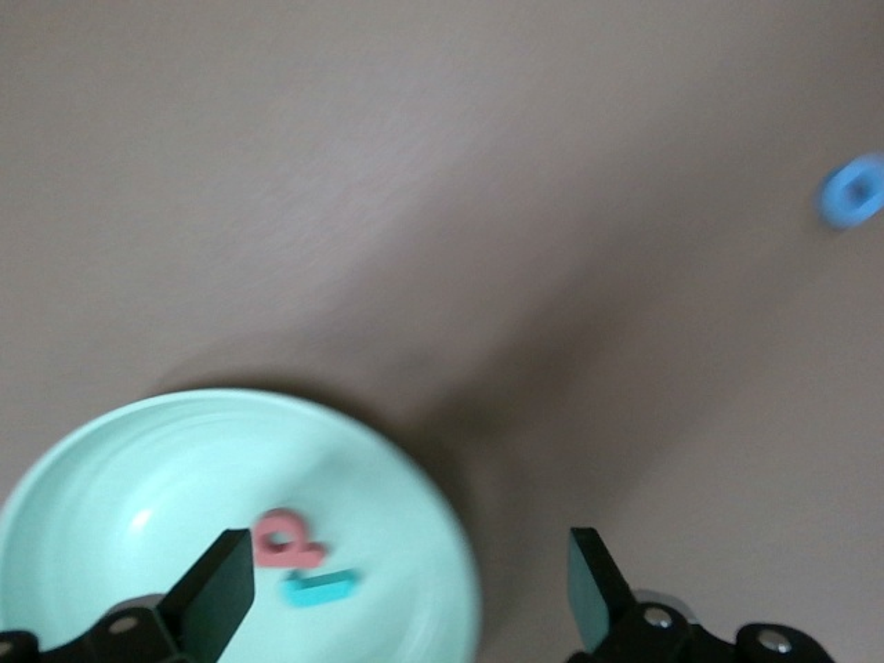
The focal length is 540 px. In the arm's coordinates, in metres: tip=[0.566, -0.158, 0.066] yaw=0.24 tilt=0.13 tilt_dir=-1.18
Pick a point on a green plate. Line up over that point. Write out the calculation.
Green plate: pixel (125, 470)
Spot straight below the gripper: (417, 471)
Error right in the picture ≈ -0.124 m
Error up in the picture ≈ -0.004 m
Picture right, in the arm's axes = (cos(yaw), sin(yaw)) = (cos(0.24), sin(0.24)) = (0.971, 0.238)
Picture up, in the arm's axes = (-sin(yaw), cos(yaw)) = (-0.238, 0.971)
Move = error right × picture right + error up × picture up = -0.124 × (0.971, 0.238) + (-0.004) × (-0.238, 0.971) = (-0.119, -0.033) m
Target = tip + move = (0.566, -0.158) + (-0.119, -0.033) = (0.447, -0.191) m
Length of the move = √((-0.119)² + (-0.033)²) = 0.123 m
Lined up before moving (within 0.02 m)? 0.123 ≥ 0.02, so no
